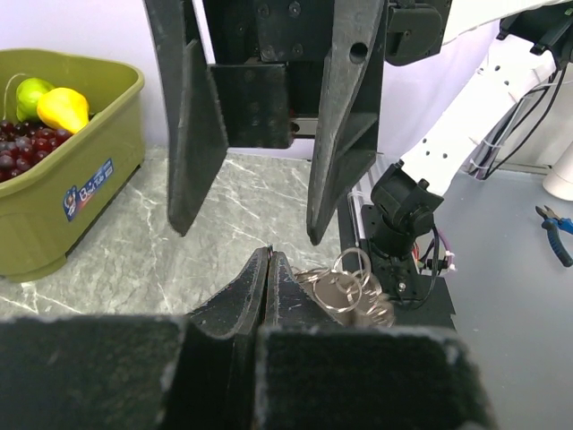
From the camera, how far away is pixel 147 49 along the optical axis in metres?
0.651

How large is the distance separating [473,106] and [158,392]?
0.476 meters

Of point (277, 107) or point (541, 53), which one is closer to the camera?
point (277, 107)

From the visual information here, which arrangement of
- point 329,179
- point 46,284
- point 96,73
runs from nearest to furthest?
point 329,179
point 46,284
point 96,73

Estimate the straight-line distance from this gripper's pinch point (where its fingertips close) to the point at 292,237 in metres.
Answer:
0.428

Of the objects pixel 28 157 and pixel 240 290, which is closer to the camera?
pixel 240 290

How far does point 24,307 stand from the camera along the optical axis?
1.431 feet

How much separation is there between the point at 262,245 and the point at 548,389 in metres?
0.418

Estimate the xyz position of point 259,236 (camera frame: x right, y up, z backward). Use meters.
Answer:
(-0.042, -0.032, -0.570)

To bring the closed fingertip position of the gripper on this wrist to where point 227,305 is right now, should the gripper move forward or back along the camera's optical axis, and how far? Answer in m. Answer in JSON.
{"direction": "back", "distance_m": 0.061}

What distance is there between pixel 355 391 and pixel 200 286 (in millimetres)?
482

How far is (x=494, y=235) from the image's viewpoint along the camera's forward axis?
630 mm

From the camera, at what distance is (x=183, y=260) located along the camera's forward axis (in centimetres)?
51.8

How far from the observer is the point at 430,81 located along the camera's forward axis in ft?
2.230

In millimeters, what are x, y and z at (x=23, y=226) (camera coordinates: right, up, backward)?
(-300, -10, -398)

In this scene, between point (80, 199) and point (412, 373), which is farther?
point (80, 199)

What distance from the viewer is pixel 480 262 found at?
575 millimetres

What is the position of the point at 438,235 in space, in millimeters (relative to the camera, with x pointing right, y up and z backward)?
(246, -29, -561)

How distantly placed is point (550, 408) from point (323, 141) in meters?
0.478

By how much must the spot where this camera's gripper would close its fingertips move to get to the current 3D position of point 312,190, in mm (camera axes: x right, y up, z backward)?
(17, 28, 8)

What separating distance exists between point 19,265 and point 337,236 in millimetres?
450

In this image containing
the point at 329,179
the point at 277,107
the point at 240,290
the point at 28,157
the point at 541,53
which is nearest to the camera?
the point at 240,290

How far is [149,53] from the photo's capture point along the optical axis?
65.4 cm

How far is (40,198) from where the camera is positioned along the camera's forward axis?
1.307 ft

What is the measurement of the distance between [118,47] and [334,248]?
0.543 meters

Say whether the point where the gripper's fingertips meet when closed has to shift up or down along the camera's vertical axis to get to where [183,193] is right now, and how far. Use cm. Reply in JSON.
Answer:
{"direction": "up", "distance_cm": 2.8}

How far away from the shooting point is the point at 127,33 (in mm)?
633
